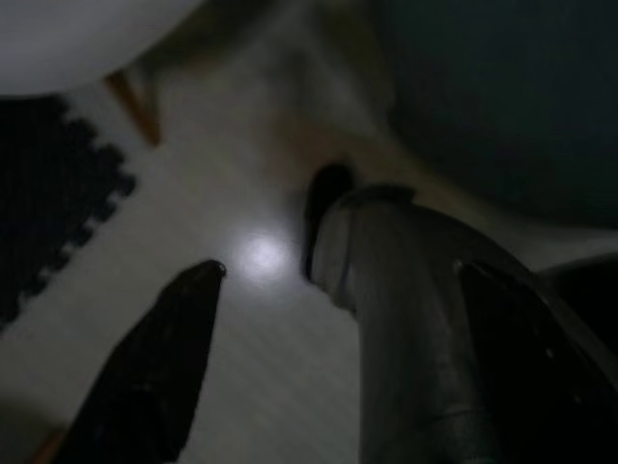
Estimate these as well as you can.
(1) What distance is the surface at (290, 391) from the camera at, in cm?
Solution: about 66.9 centimeters
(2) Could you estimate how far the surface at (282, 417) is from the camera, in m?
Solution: about 0.670 meters
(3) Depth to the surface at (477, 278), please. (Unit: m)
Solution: about 0.100 meters
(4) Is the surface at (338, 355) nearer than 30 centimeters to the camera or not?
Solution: no
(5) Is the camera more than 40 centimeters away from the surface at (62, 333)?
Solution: yes
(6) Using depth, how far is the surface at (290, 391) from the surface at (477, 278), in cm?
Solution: about 63.2 centimeters
